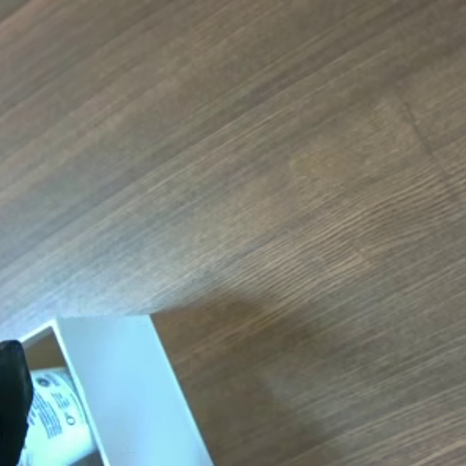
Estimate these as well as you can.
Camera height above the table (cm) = 35.4
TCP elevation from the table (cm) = 25.8
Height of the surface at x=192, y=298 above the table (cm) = 0.0
